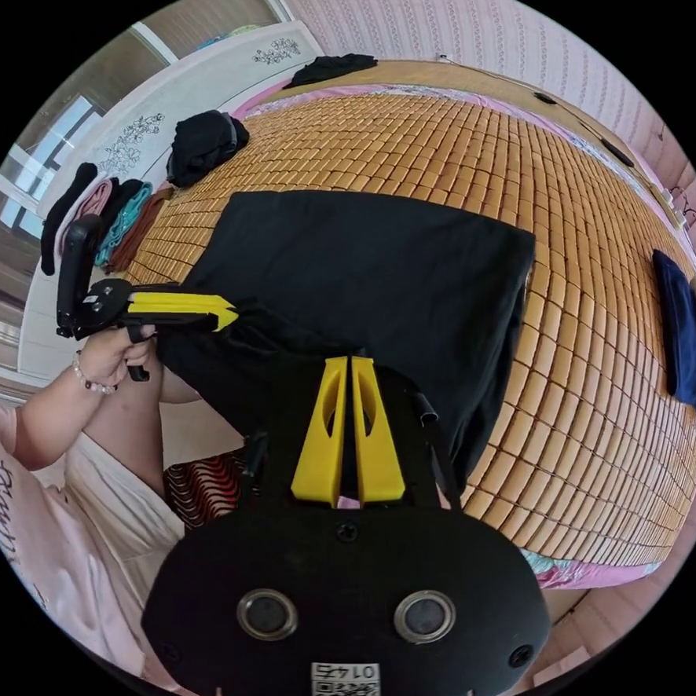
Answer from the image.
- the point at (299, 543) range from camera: 3.8 centimeters
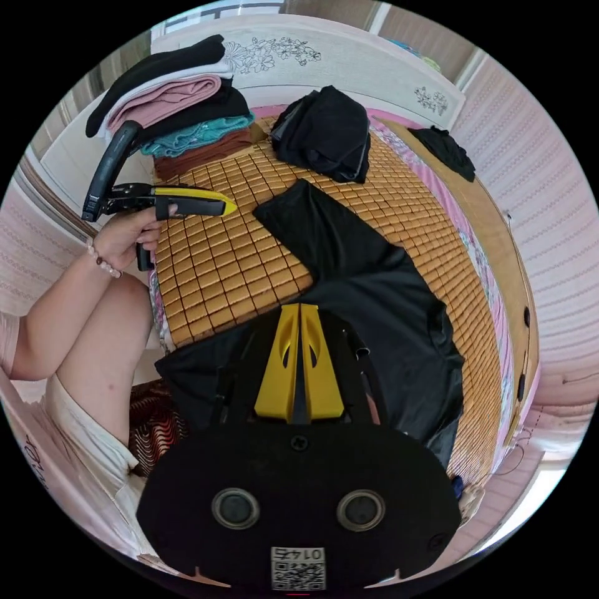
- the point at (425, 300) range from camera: 37.8 centimeters
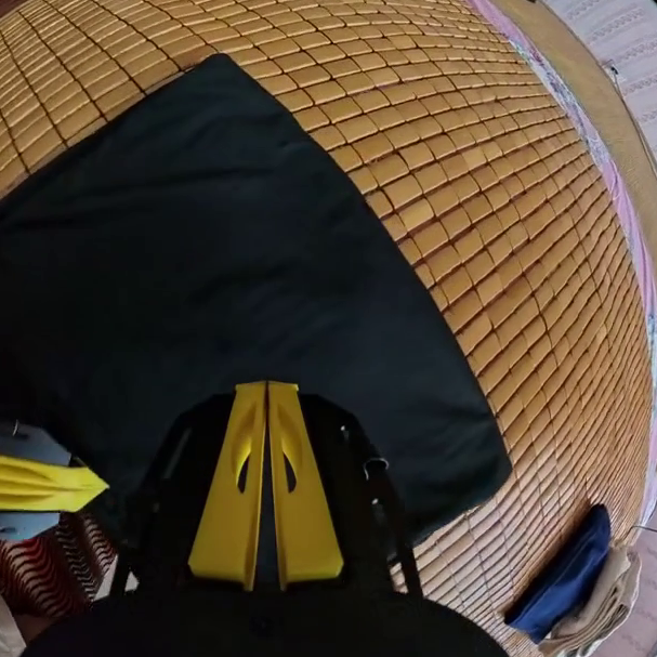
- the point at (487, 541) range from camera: 30.9 centimeters
